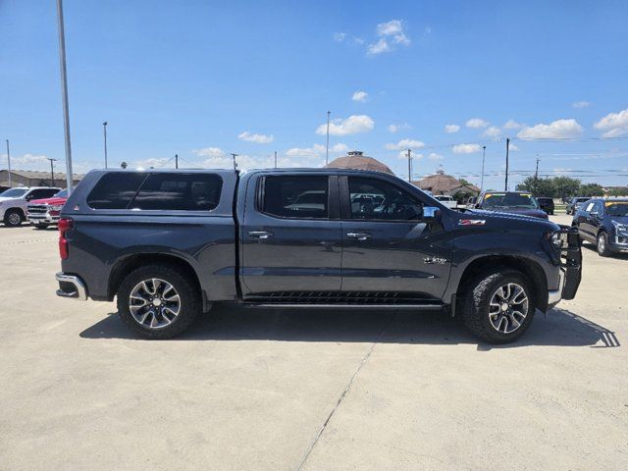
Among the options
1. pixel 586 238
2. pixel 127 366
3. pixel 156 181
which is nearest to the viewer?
pixel 127 366

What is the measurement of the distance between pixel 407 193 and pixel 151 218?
108 inches

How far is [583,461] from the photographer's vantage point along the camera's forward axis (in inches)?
105

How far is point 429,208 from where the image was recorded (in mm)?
4562

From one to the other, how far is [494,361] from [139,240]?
375cm

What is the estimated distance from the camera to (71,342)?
4.65 m

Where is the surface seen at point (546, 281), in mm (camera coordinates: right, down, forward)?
(2454, 483, 4617)

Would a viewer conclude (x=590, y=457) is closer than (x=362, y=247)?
Yes

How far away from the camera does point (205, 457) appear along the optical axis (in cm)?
268

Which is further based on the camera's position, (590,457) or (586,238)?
(586,238)

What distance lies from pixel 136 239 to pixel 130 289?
556 millimetres

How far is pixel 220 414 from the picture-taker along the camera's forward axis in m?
3.18

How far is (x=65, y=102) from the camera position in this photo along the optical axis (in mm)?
14297

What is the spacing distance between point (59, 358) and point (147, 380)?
44.4 inches

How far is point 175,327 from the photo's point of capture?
4688 millimetres

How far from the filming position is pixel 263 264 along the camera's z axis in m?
4.59

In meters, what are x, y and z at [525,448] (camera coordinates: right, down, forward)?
(1.35, 1.37, 2.79)

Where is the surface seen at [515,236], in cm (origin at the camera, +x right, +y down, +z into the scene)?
(210, 2, 454)

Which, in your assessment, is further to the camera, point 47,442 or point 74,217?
point 74,217

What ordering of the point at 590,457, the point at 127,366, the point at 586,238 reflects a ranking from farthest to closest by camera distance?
the point at 586,238, the point at 127,366, the point at 590,457

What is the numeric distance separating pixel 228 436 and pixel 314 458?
62 centimetres

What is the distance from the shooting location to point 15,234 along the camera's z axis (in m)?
16.6

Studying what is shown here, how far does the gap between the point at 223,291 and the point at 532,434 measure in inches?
121
